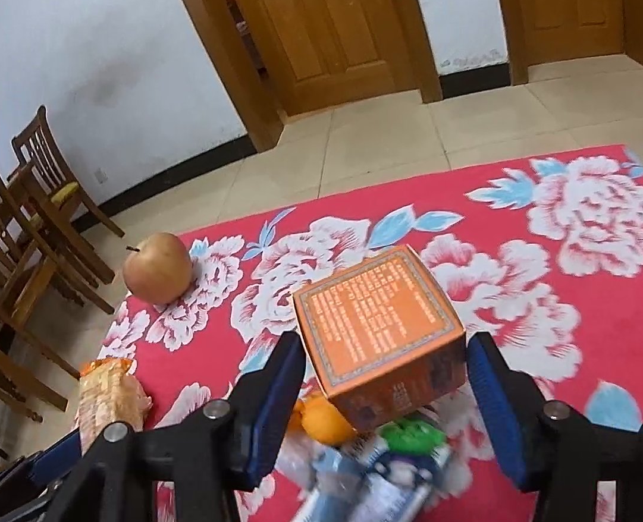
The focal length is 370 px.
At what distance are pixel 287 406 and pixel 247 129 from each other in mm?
1861

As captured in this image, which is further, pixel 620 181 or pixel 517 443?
pixel 620 181

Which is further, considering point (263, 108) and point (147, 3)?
point (263, 108)

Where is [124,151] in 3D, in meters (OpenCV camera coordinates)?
(-1.211, -0.624, 1.898)

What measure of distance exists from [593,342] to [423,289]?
132 mm

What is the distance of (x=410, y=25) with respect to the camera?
51.52 inches

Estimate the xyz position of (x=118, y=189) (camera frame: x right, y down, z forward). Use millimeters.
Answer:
(-1357, -444, 2106)

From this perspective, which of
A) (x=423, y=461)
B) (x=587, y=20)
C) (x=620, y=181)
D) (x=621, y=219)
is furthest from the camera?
(x=587, y=20)

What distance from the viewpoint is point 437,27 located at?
4.261 ft

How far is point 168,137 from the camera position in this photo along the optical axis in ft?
6.011

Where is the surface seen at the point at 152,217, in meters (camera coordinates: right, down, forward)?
(-0.974, -0.232, 1.923)

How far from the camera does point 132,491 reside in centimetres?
5.8

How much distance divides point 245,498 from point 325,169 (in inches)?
55.73

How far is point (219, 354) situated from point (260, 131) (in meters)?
1.702

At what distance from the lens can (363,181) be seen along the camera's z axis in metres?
1.337

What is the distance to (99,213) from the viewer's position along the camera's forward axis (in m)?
1.781

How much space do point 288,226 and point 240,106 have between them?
157.2 centimetres

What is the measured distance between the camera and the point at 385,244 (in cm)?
28.0

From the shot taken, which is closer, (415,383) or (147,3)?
(415,383)

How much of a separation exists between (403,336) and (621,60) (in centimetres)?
226.3

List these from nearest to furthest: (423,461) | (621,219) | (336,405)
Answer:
(336,405) → (423,461) → (621,219)

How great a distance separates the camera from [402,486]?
14.2cm

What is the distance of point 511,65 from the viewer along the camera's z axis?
1.361 meters
